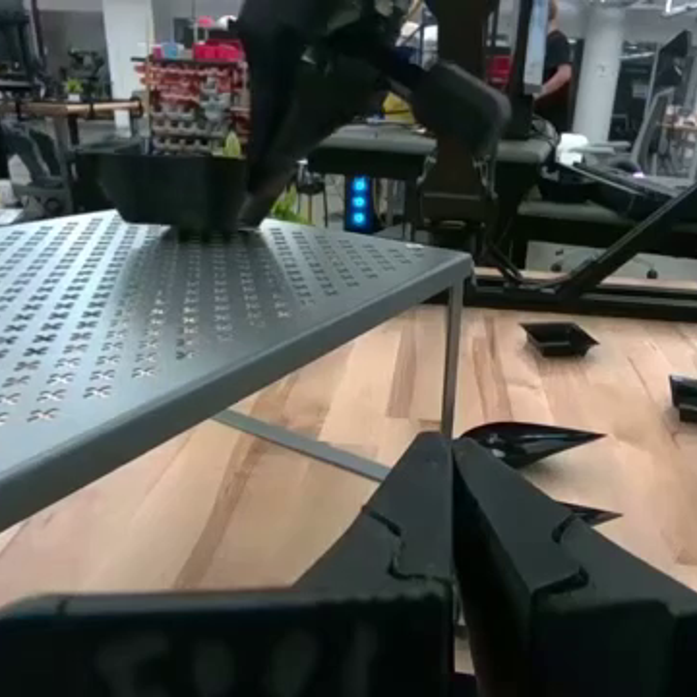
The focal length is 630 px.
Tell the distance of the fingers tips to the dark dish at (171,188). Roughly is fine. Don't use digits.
Twenty-eight centimetres.
